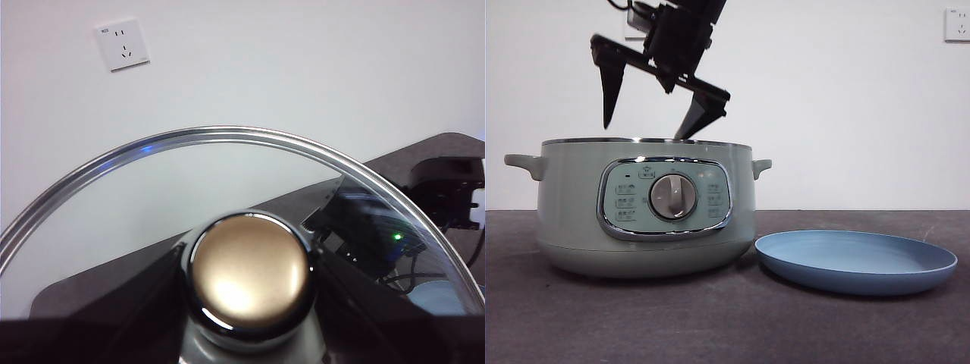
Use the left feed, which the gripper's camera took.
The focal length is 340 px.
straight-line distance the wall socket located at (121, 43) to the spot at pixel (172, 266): 724 mm.
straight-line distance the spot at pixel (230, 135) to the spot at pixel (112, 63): 597 mm.
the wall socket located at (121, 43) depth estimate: 714 mm.
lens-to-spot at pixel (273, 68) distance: 888 mm.
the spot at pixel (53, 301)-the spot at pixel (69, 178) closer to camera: The spot at pixel (69, 178).
